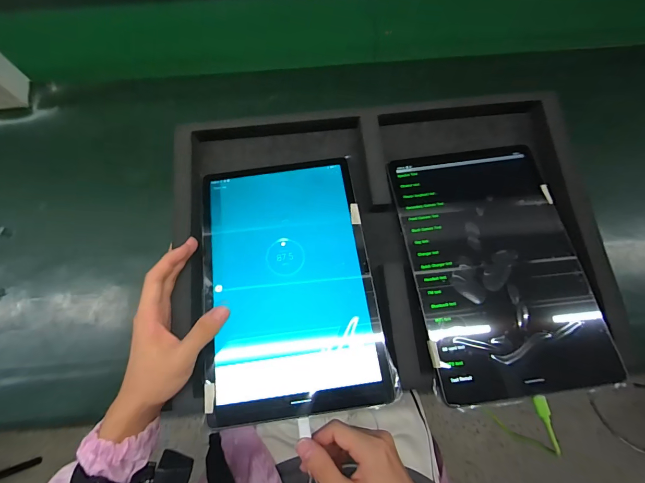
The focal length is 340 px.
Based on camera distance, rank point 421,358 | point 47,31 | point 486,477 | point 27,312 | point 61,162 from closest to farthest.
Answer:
point 421,358 → point 27,312 → point 61,162 → point 47,31 → point 486,477

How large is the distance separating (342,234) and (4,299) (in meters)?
0.369

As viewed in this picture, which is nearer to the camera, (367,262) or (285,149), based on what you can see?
(367,262)

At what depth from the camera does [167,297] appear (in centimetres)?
31.8

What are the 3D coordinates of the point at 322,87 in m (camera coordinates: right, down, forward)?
(0.000, -0.190, 0.413)

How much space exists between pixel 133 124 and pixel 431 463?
1.939 ft

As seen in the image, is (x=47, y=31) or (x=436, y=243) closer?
(x=436, y=243)

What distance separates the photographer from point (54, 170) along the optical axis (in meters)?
0.394

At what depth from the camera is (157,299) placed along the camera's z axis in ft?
0.984

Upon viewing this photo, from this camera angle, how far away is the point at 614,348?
321 millimetres

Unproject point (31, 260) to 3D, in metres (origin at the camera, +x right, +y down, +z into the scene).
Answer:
(-0.323, 0.021, 0.369)

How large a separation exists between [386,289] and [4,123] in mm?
499

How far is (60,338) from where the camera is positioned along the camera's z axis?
349 mm

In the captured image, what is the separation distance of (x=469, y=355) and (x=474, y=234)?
0.400ft

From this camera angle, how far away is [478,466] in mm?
981

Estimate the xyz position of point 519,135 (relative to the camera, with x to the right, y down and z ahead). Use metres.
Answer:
(0.228, -0.124, 0.397)

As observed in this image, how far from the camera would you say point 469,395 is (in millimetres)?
304

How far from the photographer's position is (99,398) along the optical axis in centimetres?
33.5

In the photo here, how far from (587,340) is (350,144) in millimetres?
301

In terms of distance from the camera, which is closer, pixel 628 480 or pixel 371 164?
pixel 371 164

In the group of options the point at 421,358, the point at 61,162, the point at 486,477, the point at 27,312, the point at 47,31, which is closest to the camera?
the point at 421,358

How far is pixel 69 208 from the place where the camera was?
0.383 m

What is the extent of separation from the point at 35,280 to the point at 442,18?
0.612m
